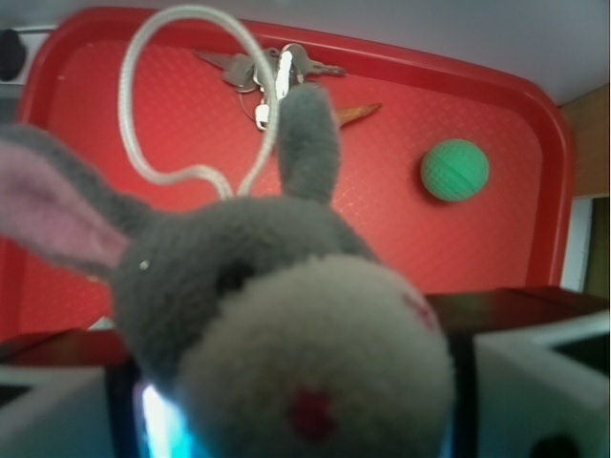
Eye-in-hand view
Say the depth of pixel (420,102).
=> 0.23 m
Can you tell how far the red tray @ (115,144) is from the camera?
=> 0.22 m
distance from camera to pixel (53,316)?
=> 0.22 m
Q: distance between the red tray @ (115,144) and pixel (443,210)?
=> 0.24 m
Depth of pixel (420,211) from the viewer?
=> 0.23 m
